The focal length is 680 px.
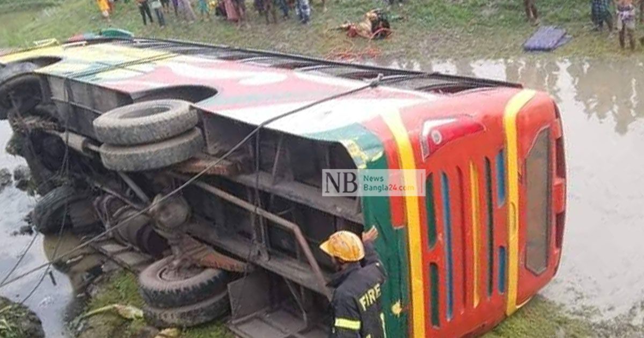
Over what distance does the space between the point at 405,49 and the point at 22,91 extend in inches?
306

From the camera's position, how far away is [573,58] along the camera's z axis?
11.3m

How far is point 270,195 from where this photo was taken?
515cm

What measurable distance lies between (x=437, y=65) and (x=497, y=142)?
27.3 feet

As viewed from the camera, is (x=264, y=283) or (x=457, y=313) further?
(x=264, y=283)

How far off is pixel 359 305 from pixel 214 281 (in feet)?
7.17

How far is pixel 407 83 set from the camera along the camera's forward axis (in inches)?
217

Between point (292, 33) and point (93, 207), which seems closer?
point (93, 207)

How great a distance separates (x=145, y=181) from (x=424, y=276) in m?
3.58

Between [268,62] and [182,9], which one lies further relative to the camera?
[182,9]

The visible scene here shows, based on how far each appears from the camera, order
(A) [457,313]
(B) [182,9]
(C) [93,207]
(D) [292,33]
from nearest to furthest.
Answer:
1. (A) [457,313]
2. (C) [93,207]
3. (D) [292,33]
4. (B) [182,9]

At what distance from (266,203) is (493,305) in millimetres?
1811

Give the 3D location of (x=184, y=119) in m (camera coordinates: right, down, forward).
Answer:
(-1.02, -0.37, 5.06)

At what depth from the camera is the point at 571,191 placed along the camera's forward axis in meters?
7.10

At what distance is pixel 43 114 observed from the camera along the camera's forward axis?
8.27m

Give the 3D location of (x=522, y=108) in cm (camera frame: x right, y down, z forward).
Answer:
(136, -41, 463)

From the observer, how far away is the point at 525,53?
12.0 meters

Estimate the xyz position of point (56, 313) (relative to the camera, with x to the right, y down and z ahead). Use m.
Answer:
(-2.60, 1.41, 6.68)

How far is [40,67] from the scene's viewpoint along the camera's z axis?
841 cm

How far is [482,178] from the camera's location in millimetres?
4453

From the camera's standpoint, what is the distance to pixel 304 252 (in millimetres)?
4727

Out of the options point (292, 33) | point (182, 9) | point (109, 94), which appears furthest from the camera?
point (182, 9)

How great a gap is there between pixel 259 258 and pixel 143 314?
1358mm
